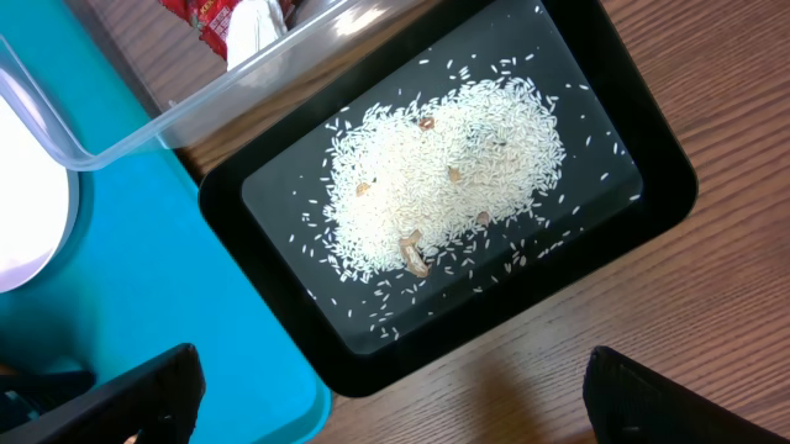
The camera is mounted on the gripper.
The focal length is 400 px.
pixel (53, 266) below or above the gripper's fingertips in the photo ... above
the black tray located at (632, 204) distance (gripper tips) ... 255 millimetres
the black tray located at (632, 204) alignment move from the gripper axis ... right: 168 millimetres, then down: 35 millimetres
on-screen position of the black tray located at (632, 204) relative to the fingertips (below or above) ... above
